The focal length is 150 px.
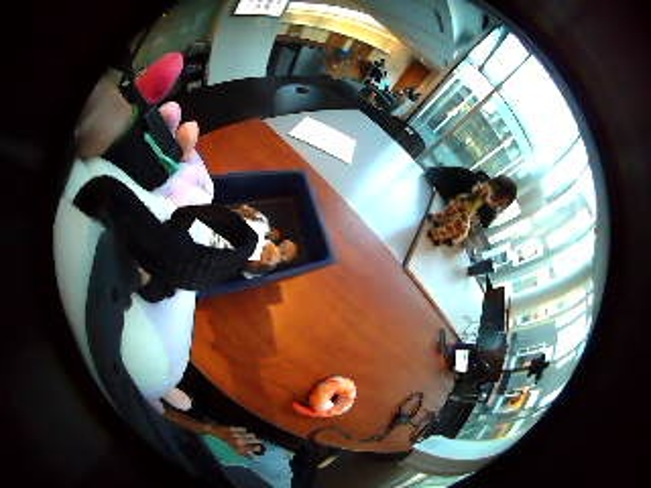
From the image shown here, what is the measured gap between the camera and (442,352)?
1.494 ft

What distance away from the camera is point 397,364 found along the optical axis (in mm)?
380

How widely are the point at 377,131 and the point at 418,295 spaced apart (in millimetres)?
1025

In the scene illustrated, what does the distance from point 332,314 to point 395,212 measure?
0.482 metres

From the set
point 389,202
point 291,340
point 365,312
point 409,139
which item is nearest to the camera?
point 291,340

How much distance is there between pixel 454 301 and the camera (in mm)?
589

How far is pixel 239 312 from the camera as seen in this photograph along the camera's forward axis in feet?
0.923

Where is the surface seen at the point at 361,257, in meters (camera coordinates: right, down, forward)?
(0.096, 0.069, 0.471)

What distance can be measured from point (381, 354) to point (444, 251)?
1.979 ft

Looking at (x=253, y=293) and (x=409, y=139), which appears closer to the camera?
(x=253, y=293)

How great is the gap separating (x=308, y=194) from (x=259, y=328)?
1.085 ft

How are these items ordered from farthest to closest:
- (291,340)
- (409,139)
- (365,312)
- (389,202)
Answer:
(409,139)
(389,202)
(365,312)
(291,340)

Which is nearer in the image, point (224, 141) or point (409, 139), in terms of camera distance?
point (224, 141)

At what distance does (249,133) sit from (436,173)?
3.826ft

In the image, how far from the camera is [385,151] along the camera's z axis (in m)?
0.808

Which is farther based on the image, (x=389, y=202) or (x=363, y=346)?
(x=389, y=202)

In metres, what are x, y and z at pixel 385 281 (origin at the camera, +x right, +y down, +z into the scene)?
(0.181, 0.154, 0.477)

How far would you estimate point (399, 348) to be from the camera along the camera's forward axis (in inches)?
15.99

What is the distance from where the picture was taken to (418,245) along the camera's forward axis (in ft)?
1.941

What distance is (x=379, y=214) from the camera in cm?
57.7

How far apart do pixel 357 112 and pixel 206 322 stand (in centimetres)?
135.6

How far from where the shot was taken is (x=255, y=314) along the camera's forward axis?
0.969 feet

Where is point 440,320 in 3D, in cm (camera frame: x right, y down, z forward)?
(48.7, 37.8, 52.6)
